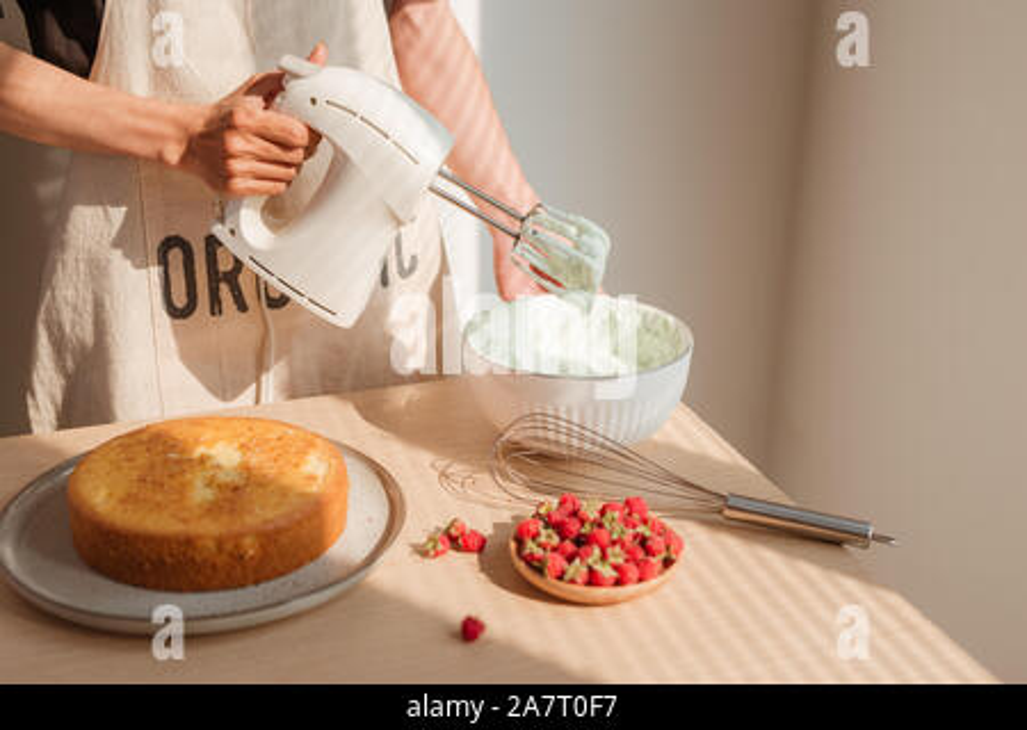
1. How about the white hand mixer, does it exceed 350 mm across?
(A) No (B) Yes
A
2. which is bigger between the white hand mixer and the bowl of cream at (578, 361)
(A) the white hand mixer (B) the bowl of cream
A
3. longest dimension the metal whisk at (633, 473)
(A) 207 mm (B) 316 mm
B
4. Give an estimate of the overall length of the white ceramic bowl at (583, 393).
(A) 1641 mm (B) 756 mm (C) 161 mm (D) 349 mm
C
5. Need to know how long the round cake is before moving on.
(A) 190 mm (B) 493 mm (C) 307 mm
A
6. Tell me how far into the scene the wooden serving plate at (587, 591) sits, measured from the camera.
(A) 206 mm (B) 1018 mm (C) 351 mm (D) 598 mm
B
